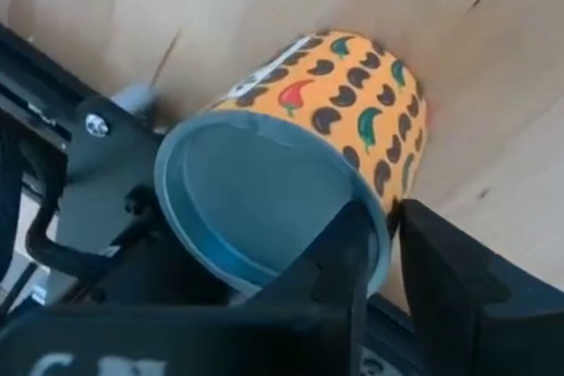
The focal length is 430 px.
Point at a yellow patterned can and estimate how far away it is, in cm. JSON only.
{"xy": [306, 142], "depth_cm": 9.6}
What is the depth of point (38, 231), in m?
0.182
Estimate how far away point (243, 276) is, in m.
0.127
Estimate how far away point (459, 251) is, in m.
0.076
